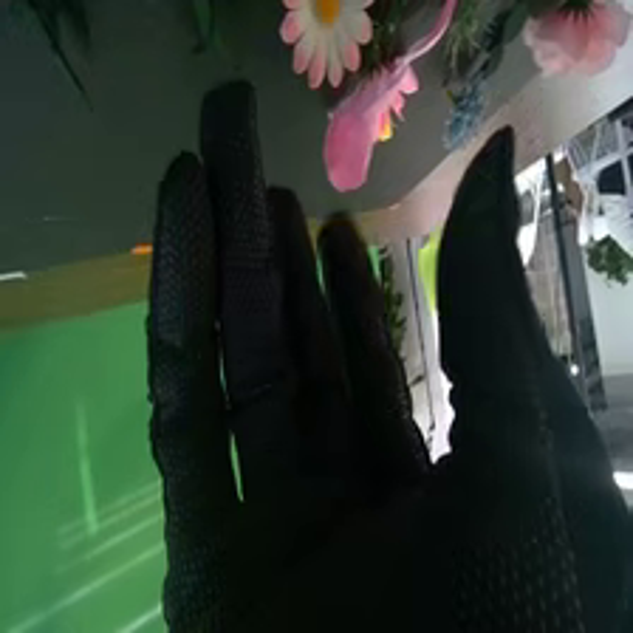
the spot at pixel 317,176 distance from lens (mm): 295
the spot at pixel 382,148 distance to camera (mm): 300
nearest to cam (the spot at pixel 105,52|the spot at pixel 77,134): spot at pixel 105,52
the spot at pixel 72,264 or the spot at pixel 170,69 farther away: spot at pixel 72,264
